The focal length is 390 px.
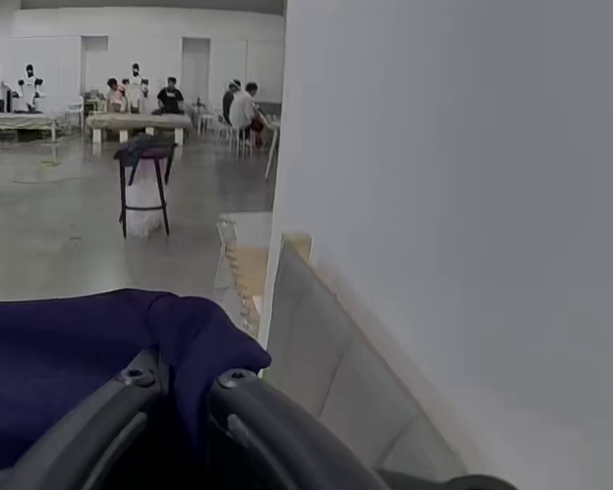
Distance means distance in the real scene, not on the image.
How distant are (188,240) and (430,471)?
2.778 meters

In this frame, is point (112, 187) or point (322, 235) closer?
point (322, 235)

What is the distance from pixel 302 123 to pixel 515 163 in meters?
0.710

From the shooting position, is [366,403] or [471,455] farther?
[366,403]

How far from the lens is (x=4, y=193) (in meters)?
3.230

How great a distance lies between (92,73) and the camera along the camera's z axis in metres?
6.063

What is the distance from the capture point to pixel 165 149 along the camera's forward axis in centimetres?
268.9

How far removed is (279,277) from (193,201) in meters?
3.266

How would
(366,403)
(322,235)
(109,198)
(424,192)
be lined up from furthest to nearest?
(109,198) → (322,235) → (424,192) → (366,403)

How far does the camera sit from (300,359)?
69.6cm

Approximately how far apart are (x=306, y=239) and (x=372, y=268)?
214mm

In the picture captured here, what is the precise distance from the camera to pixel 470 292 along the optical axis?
46.0 centimetres

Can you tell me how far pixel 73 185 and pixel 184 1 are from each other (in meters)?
4.850

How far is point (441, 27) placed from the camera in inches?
18.69

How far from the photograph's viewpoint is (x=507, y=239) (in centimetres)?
40.7

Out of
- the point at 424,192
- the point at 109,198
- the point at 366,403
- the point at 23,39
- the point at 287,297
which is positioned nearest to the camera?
the point at 366,403

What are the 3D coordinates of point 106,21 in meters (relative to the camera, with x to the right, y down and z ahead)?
(-3.570, -4.162, 5.840)

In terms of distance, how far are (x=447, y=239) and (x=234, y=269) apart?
2089mm

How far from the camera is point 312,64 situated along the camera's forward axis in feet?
3.035

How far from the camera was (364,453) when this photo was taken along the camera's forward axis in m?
0.468

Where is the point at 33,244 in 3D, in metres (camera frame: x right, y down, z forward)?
(-1.956, 0.057, 2.399)

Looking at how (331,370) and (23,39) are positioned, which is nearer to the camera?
(331,370)

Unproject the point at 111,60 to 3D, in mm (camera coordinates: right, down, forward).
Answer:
(-3516, -3429, 6131)
